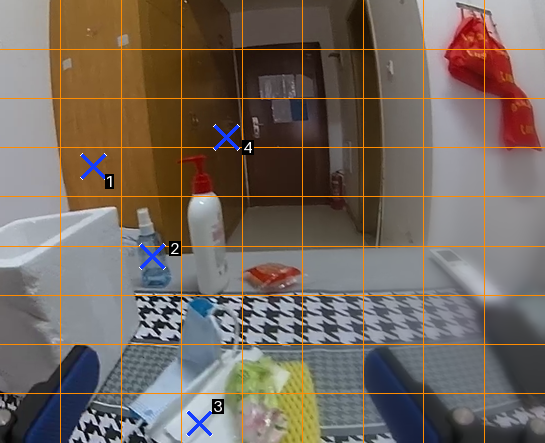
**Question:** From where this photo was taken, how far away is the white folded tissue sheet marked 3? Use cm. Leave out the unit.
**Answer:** 21

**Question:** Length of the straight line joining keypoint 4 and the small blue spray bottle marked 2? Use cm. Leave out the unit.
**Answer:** 272

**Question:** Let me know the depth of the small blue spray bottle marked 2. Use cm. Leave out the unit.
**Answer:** 48

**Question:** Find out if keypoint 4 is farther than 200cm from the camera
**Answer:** yep

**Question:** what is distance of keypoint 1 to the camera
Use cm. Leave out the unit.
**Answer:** 147

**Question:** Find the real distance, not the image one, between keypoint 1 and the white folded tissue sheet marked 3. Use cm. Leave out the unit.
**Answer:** 160

